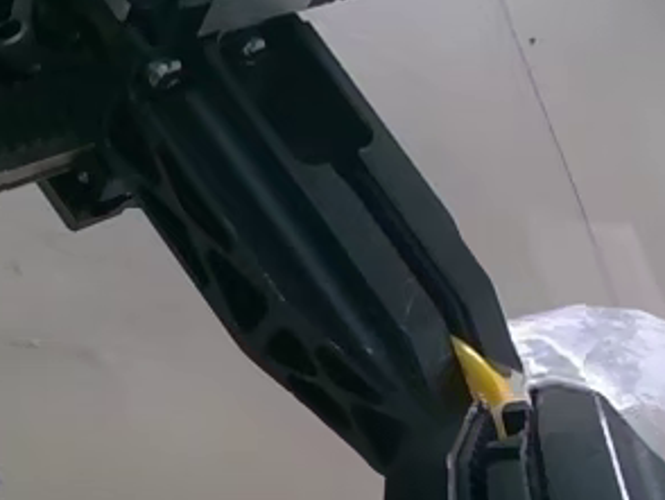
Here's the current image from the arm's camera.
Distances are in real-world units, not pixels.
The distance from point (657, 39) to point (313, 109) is 0.41 meters.
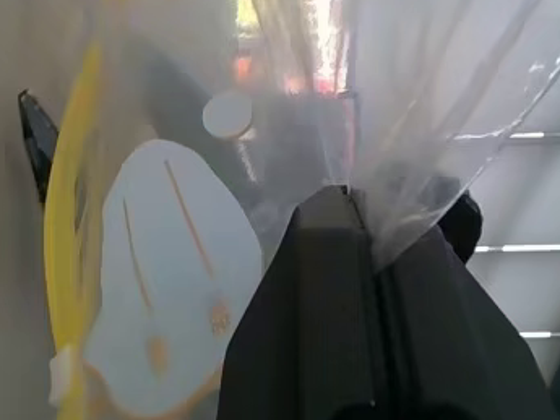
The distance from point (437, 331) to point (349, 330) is 0.01 meters.
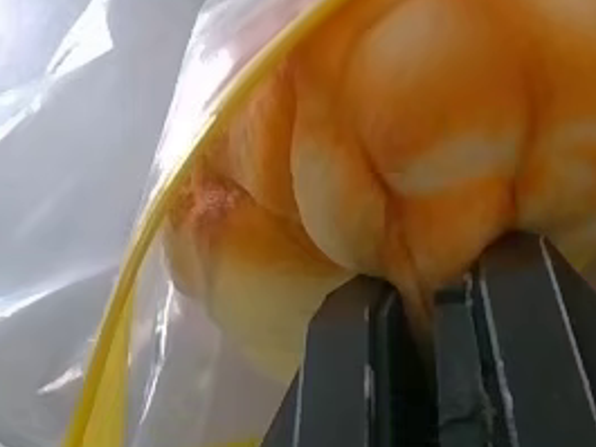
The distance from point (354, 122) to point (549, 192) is 0.02 meters.
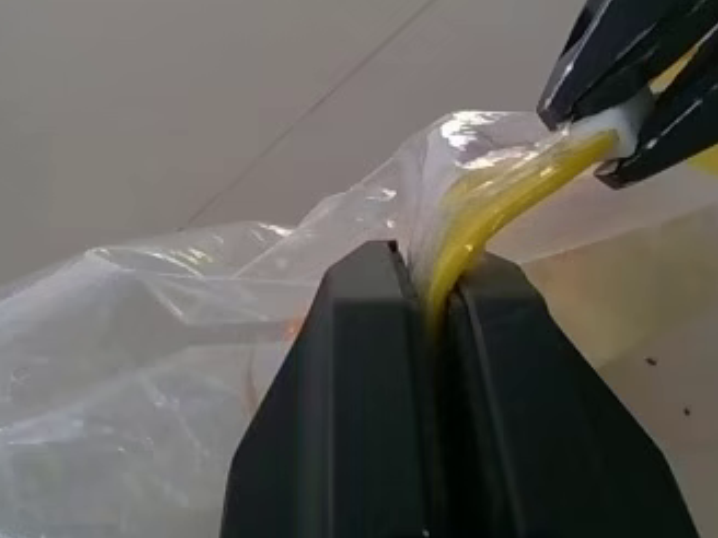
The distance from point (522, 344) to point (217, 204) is 0.29 meters.
